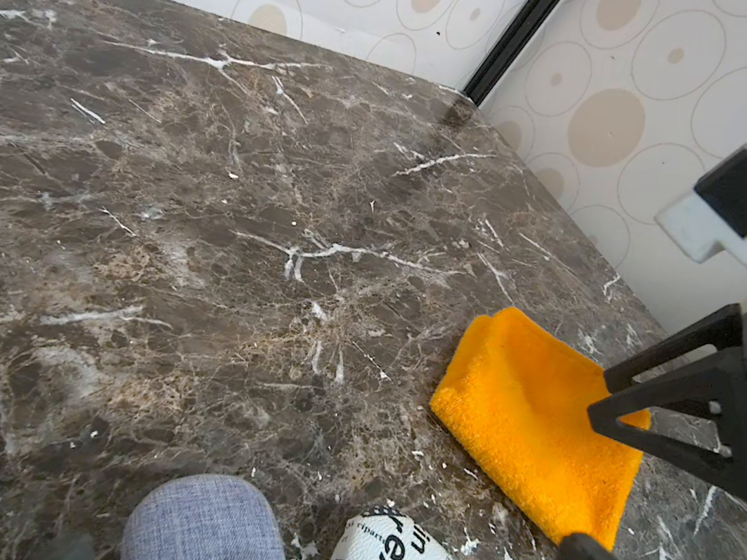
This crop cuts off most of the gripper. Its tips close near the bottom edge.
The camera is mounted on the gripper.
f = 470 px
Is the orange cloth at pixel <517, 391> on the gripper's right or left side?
Right.

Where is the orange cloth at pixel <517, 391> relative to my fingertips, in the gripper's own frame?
Right: 5.3 inches, down: 4.3 inches, forward: 7.6 inches.

